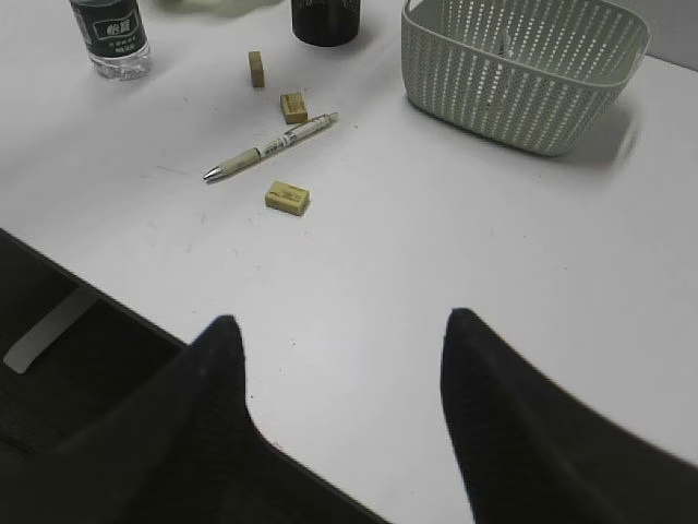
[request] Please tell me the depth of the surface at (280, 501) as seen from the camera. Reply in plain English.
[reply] The z-distance from the camera to the surface at (280, 501) is 98.8 centimeters.
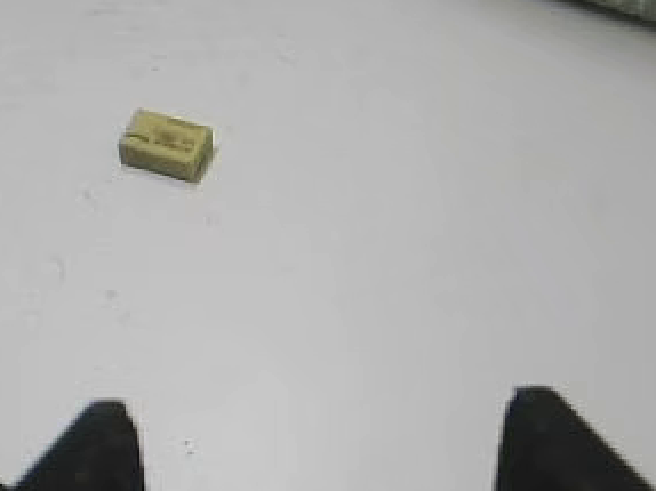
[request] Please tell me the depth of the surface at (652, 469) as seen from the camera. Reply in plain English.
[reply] The z-distance from the camera to the surface at (652, 469) is 36.7 centimeters.
